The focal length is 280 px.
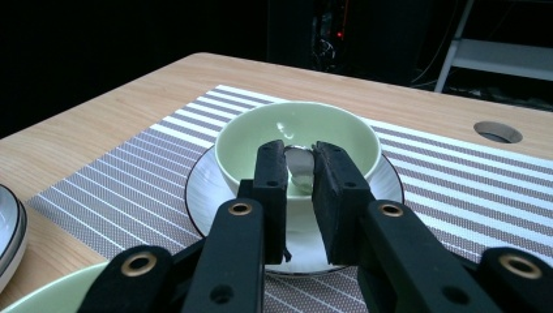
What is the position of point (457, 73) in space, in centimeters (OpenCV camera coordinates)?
(118.3, -54.0, 183.2)

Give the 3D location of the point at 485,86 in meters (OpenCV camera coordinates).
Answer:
(1.347, -0.448, 1.799)

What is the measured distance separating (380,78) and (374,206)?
6.072ft

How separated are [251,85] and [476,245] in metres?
0.367

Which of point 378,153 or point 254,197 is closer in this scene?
point 254,197

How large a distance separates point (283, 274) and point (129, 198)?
0.556 ft

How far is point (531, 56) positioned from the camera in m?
1.372

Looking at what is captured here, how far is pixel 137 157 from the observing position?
1.051 ft

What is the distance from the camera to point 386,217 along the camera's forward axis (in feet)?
0.224

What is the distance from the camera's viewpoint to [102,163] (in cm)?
31.2

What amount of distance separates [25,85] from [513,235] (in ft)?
4.225

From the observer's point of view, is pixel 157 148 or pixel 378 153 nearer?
pixel 378 153

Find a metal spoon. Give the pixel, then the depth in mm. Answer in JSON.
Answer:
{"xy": [299, 171], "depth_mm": 113}

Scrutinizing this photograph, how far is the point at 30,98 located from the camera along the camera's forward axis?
96.4 centimetres

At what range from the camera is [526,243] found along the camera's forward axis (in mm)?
219

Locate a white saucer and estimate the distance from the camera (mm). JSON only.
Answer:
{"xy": [202, 196], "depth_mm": 241}

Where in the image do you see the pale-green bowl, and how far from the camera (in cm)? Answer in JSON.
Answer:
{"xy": [296, 131], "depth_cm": 26.1}

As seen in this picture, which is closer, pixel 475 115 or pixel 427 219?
pixel 427 219

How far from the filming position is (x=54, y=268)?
0.702ft

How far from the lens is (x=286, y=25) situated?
1397 mm
